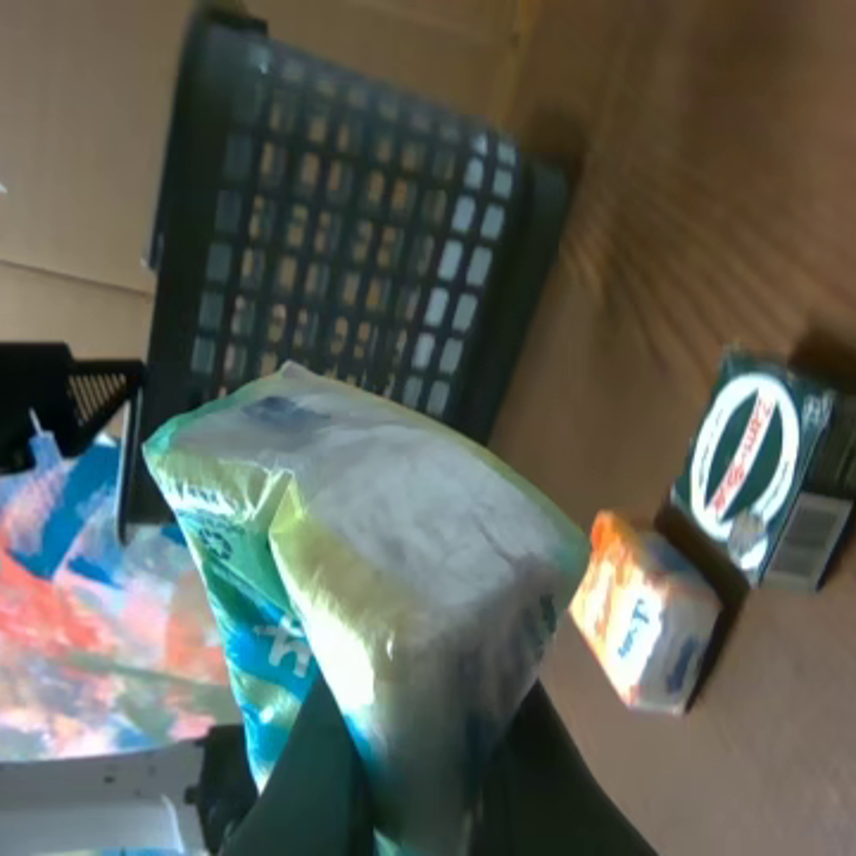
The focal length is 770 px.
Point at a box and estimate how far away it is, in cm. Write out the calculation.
Position in the image: (790, 441)
Edge pixels: (740, 566), (814, 378)
Apparent span = √((814 - 740)² + (566 - 378)²) = 202 px
Actual span ≈ 6.3 cm
Distance from the camera = focal length · actual span / apparent span = 770 · 6.3 / 202 = 24.0 cm
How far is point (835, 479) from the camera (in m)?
0.23
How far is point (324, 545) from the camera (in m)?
0.08
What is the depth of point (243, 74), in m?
0.49
